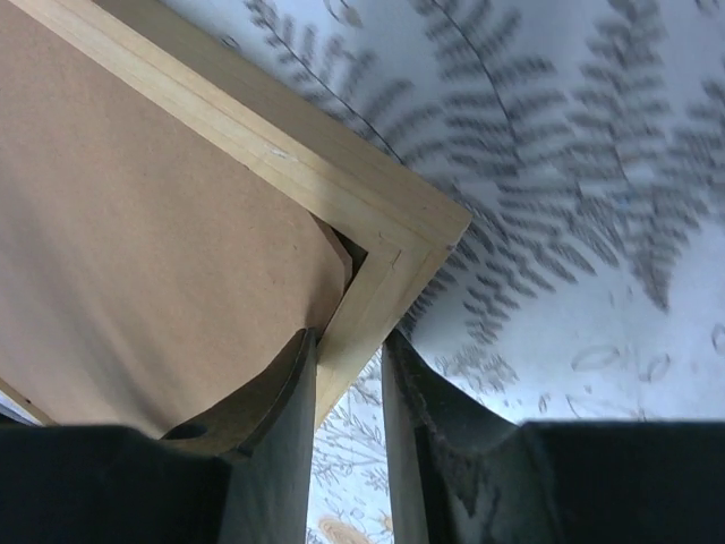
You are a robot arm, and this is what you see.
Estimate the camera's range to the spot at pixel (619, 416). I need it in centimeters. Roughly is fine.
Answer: Its depth is about 13 cm.
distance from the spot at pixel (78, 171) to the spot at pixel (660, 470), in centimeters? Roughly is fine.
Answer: Roughly 18 cm in a straight line.
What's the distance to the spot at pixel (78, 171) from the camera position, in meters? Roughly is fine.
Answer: Roughly 0.16 m from the viewpoint.
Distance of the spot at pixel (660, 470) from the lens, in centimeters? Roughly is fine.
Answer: The depth is 3 cm.
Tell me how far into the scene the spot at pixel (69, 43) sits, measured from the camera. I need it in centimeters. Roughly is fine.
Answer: 13 cm from the camera.
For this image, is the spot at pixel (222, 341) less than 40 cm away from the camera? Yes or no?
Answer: Yes.
